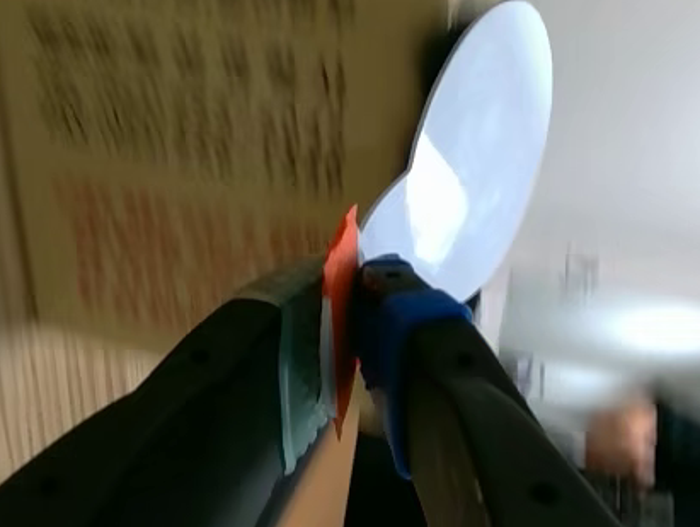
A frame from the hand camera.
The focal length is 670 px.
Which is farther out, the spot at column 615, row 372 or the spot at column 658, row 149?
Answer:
the spot at column 615, row 372
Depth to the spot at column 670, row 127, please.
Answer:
5.4 feet
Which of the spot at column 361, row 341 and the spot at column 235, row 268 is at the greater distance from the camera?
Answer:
the spot at column 235, row 268
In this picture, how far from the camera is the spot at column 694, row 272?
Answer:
7.6 feet
